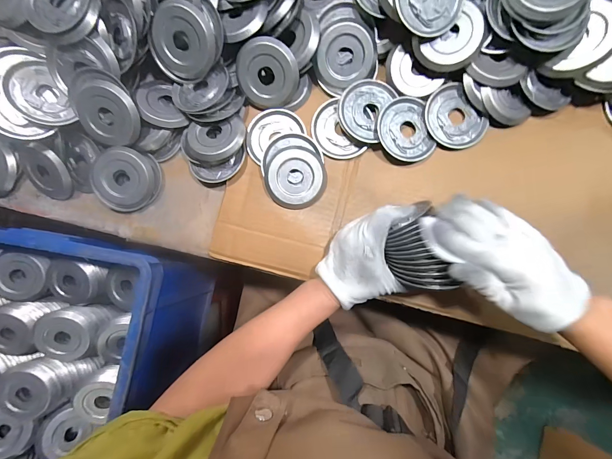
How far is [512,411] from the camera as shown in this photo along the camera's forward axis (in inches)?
41.64

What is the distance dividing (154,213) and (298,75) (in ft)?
0.949

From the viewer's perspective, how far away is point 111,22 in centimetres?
38.2

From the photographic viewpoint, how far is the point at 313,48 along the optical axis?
0.370 m

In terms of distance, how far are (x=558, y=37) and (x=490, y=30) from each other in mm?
74

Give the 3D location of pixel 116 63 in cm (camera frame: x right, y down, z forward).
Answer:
(-25.6, -22.4, 38.8)

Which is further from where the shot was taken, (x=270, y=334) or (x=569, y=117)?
(x=569, y=117)

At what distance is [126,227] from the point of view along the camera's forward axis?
440 mm

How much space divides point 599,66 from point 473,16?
0.540ft

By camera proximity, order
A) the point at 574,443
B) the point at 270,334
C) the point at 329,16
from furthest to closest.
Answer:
the point at 574,443
the point at 329,16
the point at 270,334

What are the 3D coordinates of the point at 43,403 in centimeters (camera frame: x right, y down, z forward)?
(-40.3, 26.9, 44.2)

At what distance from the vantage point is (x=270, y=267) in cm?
41.2

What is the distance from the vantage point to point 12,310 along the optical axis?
443mm

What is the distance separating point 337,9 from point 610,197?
1.432 feet

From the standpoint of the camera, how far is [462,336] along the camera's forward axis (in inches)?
19.17

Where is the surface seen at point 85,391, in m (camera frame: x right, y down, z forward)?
(-0.321, 0.236, 0.418)

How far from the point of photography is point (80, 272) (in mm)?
449

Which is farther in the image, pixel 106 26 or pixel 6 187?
pixel 6 187

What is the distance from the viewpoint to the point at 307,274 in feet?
1.322

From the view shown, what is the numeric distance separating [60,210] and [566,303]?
2.223 feet

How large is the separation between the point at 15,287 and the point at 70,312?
11.4 cm

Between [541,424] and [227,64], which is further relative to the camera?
[541,424]

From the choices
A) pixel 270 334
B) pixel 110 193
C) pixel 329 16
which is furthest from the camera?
pixel 110 193
